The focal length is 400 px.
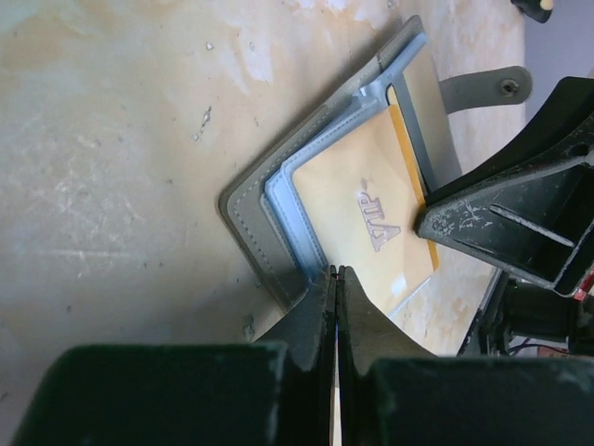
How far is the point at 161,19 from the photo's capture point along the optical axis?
0.336 ft

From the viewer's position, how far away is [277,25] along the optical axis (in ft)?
0.45

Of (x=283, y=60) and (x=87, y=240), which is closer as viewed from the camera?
(x=87, y=240)

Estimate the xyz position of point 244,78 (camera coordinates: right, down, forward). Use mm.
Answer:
(-16, -44, 125)

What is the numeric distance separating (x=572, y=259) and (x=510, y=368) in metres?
0.19

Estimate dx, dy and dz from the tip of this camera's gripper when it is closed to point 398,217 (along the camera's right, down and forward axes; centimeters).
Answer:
(2.9, -2.1, 1.9)

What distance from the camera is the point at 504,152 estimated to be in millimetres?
185

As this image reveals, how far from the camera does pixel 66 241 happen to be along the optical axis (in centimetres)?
8.8

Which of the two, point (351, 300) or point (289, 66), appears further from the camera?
point (289, 66)

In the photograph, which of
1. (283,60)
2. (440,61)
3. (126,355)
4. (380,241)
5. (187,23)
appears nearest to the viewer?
(126,355)

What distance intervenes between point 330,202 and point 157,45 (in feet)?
0.24

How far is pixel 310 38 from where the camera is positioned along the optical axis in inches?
5.90

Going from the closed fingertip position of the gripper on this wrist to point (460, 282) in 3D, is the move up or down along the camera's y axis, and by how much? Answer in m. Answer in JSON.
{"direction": "down", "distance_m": 0.031}

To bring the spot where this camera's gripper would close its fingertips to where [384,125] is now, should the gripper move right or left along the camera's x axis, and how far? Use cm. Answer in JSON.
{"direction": "right", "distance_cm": 2.0}

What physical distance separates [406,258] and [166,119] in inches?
4.57

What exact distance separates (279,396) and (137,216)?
0.08 meters

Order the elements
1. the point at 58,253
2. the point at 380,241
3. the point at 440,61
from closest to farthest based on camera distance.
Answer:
the point at 58,253
the point at 380,241
the point at 440,61

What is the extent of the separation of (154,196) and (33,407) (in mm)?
75

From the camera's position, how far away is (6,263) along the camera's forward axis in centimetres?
8.1

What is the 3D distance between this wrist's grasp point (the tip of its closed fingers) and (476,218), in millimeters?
74

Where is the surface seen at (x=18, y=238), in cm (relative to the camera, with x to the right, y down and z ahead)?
(-5.3, 0.3, 8.2)

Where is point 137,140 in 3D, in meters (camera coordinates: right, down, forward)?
(-0.038, -0.020, 0.099)

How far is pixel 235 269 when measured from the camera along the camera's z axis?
126 mm

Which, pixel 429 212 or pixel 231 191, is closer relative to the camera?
pixel 231 191

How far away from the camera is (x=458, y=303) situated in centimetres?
32.1

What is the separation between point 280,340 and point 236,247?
50 mm

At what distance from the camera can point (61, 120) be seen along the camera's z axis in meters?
0.09
